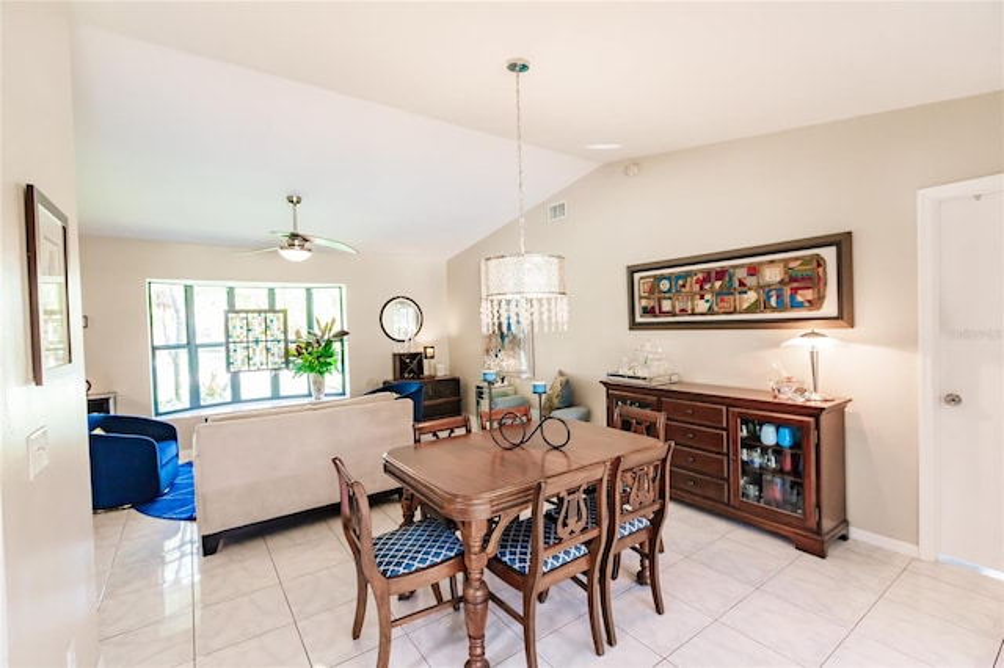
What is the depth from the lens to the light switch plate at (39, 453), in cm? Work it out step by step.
Edge pixels: (37, 429), (37, 475)
Real size across the line of sight: about 13.7 cm
Apparent size = 475 - 429 = 46 px
Focal length: about 470 px
Distance from the camera = focal length * real size / apparent size = 470 * 13.7 / 46 = 140.0 cm
